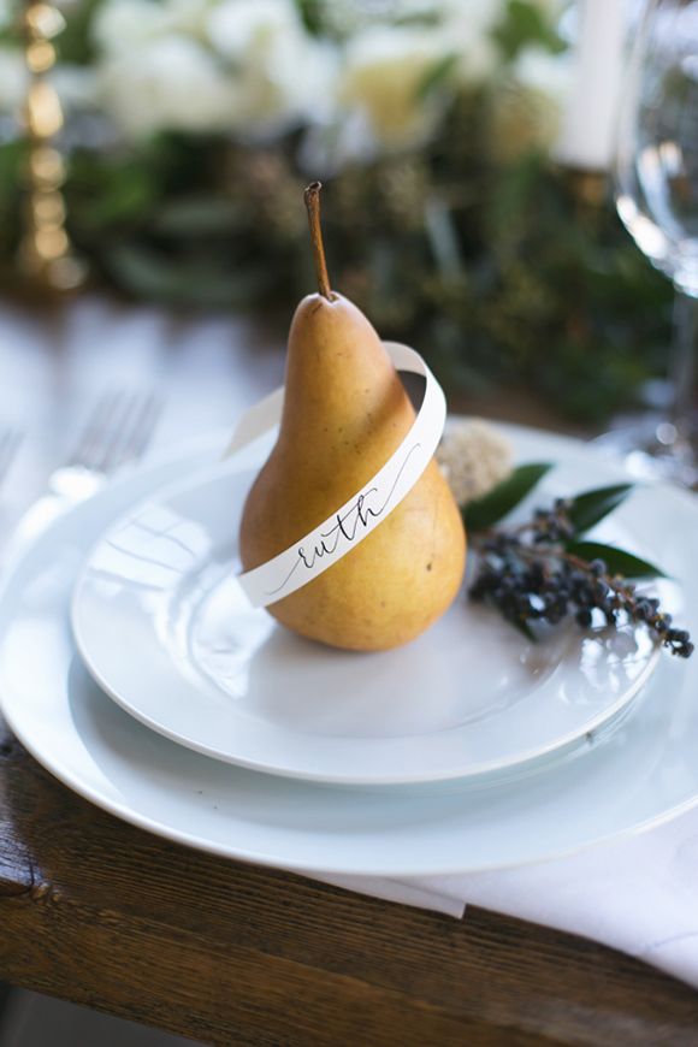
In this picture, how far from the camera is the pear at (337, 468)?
0.549 m or so.

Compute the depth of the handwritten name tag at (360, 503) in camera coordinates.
About 0.530 m from the camera.

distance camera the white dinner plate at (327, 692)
I'd estimate 0.557 m.

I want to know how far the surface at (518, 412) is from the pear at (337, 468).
Close to 0.271 m.

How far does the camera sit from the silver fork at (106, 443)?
Looks like 0.758 m.

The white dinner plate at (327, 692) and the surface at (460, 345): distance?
roughly 0.319 m

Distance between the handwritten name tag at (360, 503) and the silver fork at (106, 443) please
approx 0.254 m

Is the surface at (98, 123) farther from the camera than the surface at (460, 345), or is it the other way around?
That's the surface at (98, 123).

